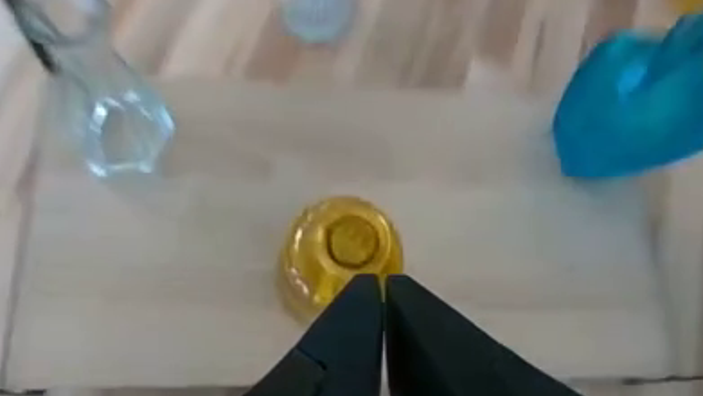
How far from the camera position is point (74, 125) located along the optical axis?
36.4 centimetres

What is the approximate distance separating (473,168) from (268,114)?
0.475ft

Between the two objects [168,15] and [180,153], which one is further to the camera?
[168,15]

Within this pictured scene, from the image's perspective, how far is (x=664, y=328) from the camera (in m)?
0.388

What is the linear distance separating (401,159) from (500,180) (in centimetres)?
7.1

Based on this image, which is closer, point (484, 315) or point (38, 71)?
point (484, 315)

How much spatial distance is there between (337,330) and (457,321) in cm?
1.8

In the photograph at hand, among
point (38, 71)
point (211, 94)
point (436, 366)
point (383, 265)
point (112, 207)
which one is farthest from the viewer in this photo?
point (38, 71)

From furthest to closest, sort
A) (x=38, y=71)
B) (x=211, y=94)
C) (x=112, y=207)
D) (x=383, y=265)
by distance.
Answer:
(x=38, y=71) > (x=211, y=94) > (x=112, y=207) > (x=383, y=265)

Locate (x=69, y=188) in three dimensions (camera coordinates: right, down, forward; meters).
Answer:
(-0.173, -0.006, 0.350)

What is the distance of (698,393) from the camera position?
424 millimetres

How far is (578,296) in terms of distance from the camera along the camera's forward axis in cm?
38.6

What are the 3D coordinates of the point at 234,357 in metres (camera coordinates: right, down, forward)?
(-0.068, 0.092, 0.334)

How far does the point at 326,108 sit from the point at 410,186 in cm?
7.8

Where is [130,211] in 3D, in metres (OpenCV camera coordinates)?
(-0.136, 0.008, 0.352)

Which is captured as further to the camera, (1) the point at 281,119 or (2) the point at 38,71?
(2) the point at 38,71

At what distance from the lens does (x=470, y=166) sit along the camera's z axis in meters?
0.404

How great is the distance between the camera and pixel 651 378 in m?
0.384

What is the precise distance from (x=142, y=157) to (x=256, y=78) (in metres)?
0.125

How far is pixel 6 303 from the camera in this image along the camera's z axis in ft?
1.192

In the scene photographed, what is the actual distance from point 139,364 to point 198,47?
0.247 m

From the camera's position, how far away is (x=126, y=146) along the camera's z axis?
1.192ft

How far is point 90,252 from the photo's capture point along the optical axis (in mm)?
340
